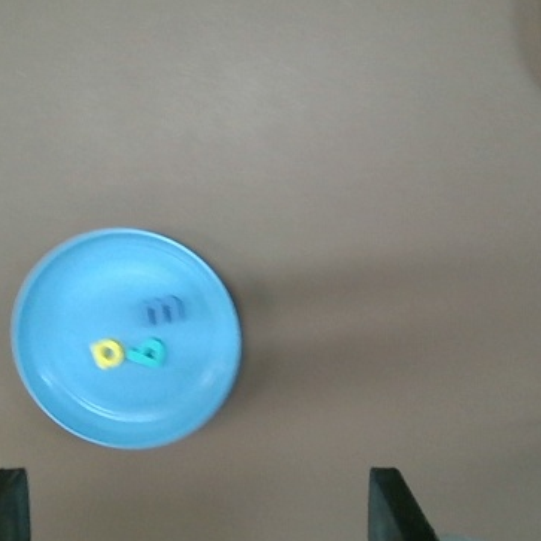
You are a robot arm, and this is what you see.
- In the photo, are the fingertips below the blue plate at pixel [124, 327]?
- Yes.
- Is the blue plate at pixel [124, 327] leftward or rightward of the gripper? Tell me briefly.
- Left!
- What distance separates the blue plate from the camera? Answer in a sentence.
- It's about 52.2 centimeters away.
